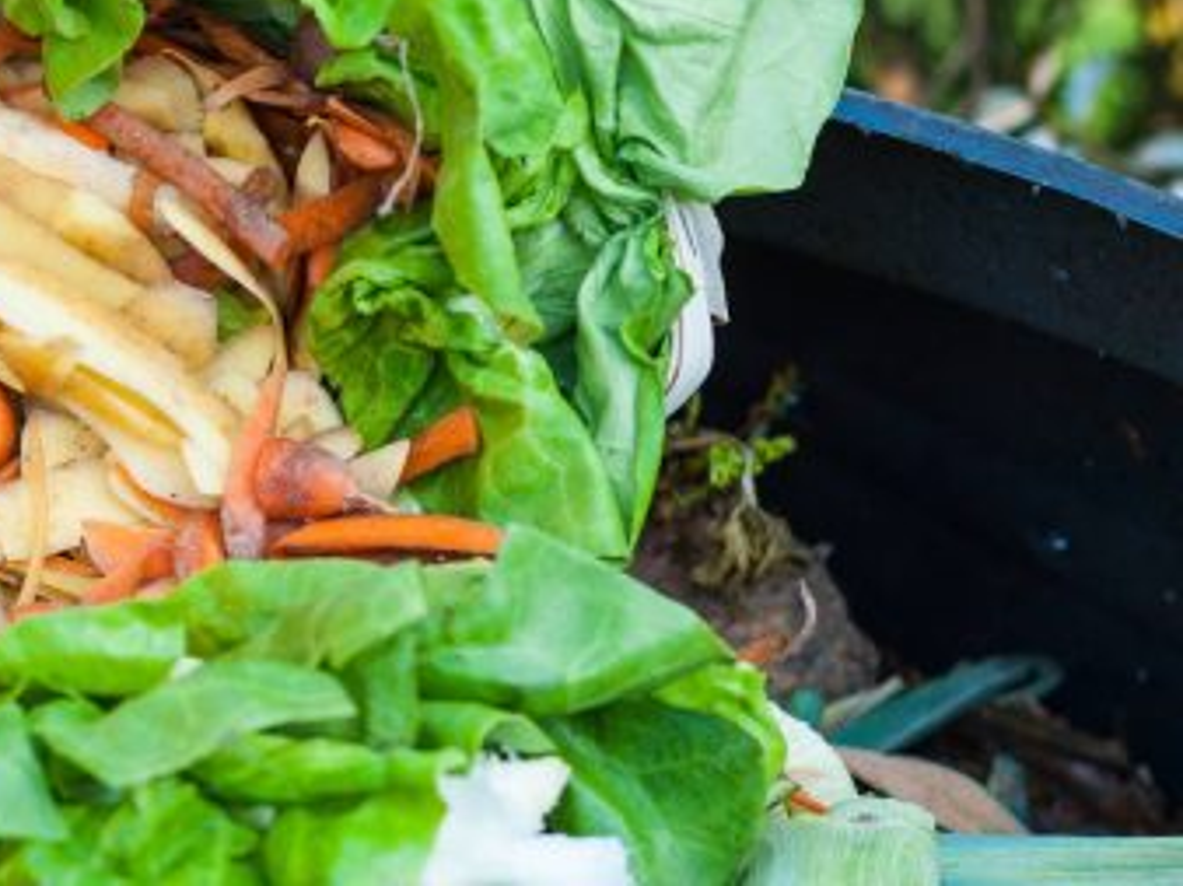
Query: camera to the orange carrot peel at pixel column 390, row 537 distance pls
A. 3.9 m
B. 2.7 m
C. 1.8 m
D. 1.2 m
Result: D. 1.2 m
